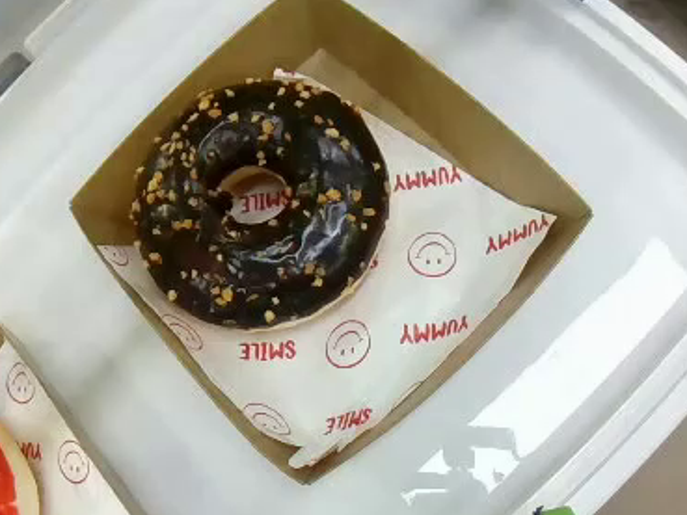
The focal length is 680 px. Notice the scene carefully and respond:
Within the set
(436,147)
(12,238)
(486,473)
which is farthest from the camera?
(12,238)

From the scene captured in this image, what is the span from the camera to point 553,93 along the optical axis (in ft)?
0.81

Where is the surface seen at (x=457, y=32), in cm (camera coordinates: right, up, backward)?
(4.6, 9.0, -25.9)

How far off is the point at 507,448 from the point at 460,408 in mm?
22

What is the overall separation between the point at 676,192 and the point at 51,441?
0.27 m

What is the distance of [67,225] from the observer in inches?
10.71

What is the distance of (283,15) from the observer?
0.25 metres

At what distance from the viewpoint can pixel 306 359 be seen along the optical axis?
0.758 ft

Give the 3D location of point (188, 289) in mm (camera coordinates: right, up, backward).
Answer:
(-52, -10, -226)

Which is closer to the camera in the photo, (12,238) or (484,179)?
(484,179)

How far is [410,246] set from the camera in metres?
0.24

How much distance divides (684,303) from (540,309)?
0.06m

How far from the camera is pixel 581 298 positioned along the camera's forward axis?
0.23 meters

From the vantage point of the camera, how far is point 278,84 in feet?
0.78

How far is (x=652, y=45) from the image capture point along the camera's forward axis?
233 millimetres

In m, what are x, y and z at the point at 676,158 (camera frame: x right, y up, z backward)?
(0.126, 0.039, -0.234)

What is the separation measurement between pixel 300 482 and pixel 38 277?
0.14 metres

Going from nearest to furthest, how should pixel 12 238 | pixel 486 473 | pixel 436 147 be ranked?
pixel 486 473 → pixel 436 147 → pixel 12 238

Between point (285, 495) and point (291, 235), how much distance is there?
94 millimetres

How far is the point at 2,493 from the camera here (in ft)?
0.74

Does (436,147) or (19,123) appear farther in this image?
(19,123)

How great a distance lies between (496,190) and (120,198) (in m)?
0.14

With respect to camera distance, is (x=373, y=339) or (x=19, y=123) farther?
(x=19, y=123)
